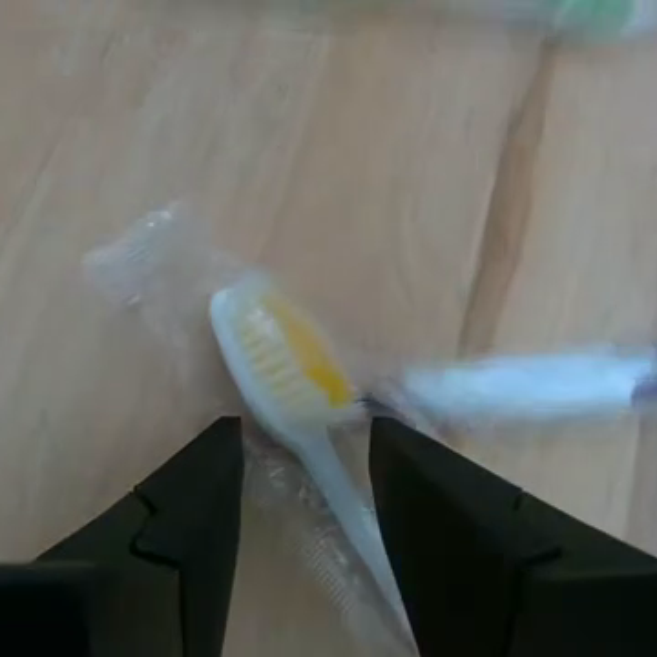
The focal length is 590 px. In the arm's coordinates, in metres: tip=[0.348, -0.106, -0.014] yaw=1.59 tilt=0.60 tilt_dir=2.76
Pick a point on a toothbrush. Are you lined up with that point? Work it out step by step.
Toothbrush: pixel (296, 385)
Going straight down, the gripper lands at: (300, 437)
Error right in the picture ≈ -0.003 m
Error up in the picture ≈ 0.009 m
Picture right, in the arm's axes = (cos(yaw), sin(yaw)) = (cos(1.59), sin(1.59)) = (-0.019, 1.000)
Picture up, in the arm's axes = (-sin(yaw), cos(yaw)) = (-1.000, -0.019)
Move = error right × picture right + error up × picture up = -0.003 × (-0.019, 1.000) + 0.009 × (-1.000, -0.019) = (-0.009, -0.003) m
Target = tip + move = (0.348, -0.106) + (-0.009, -0.003) = (0.339, -0.109) m
Length of the move = √((-0.009)² + (-0.003)²) = 0.009 m
Lined up (within 0.02 m)? 0.009 < 0.02, so yes
